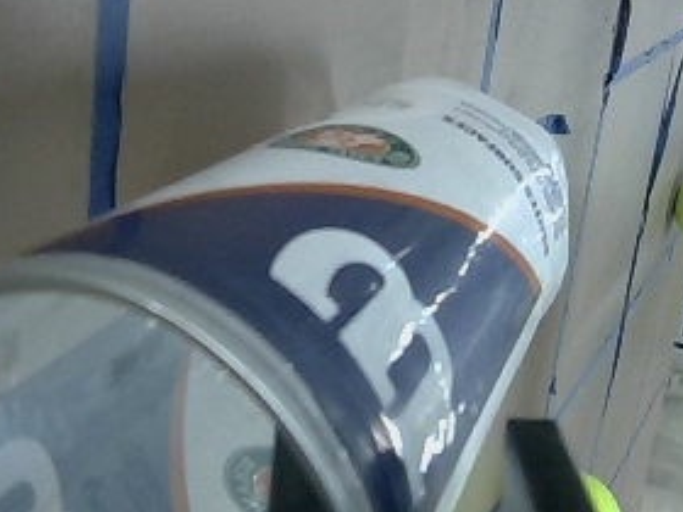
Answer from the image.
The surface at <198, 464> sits 19.9 centimeters from the camera.
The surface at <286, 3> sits 28.9 centimeters from the camera.
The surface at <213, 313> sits 14.0 centimeters from the camera.
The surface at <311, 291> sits 15.3 centimeters from the camera.
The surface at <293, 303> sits 14.8 centimeters from the camera.
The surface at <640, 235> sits 93.6 centimeters from the camera.
